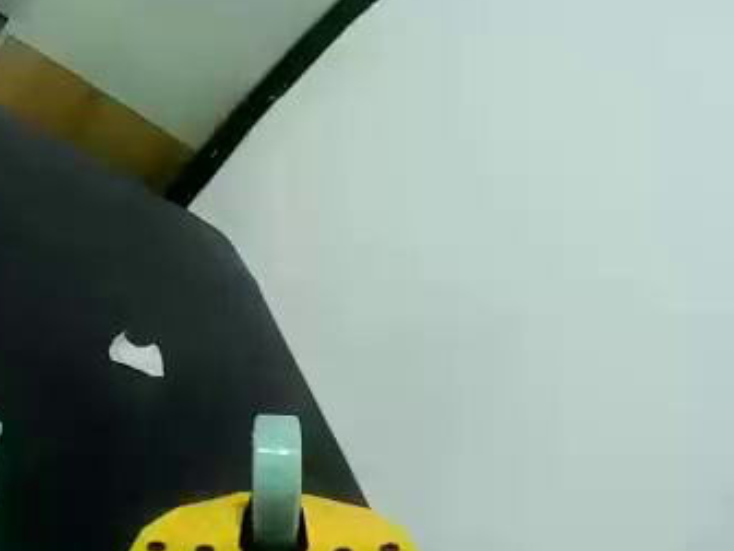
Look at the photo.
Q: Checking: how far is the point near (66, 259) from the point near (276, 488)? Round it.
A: 42 centimetres
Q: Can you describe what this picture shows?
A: A yellow gripper part with a pale green upright piece sits at the bottom of the view, in front of a dark surface with a small white scrap-like shape on it and a large plain pale surface beside it.
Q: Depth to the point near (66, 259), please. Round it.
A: 39 centimetres
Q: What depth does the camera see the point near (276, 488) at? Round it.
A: 9 centimetres
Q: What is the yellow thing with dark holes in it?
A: It looks like part of the gripper that the camera is mounted on.
